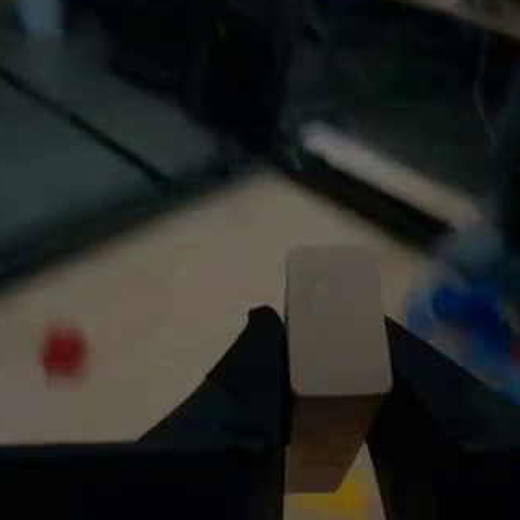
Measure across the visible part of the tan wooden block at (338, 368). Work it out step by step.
Physical size ≈ 1.5 cm
Edges: (289, 369), (391, 368)
Size in pixels = √((391 - 289)² + (369 - 368)²) = 102 px
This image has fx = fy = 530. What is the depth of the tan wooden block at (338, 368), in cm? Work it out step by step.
Distance from the camera = focal length × physical size / size in pixels = 530 × 1.5 / 102 = 7.8 cm
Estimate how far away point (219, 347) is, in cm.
50.8
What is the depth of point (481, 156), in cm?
298.0
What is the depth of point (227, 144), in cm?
263.9
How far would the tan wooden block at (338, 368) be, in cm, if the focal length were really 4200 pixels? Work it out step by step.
Distance from the camera = focal length × physical size / size in pixels = 4200 × 1.5 / 102 = 61.8 cm
